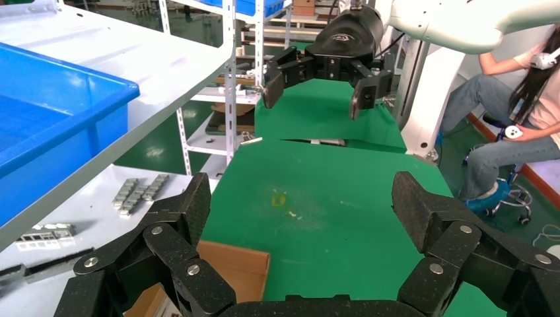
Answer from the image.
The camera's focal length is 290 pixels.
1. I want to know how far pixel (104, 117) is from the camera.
30.7 centimetres.
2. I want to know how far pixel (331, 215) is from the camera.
65.1 centimetres.
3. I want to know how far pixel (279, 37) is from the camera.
260.5 centimetres.
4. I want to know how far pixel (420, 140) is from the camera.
188.2 centimetres.
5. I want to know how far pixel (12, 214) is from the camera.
23.9 centimetres.
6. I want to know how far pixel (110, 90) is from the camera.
35.2 centimetres.
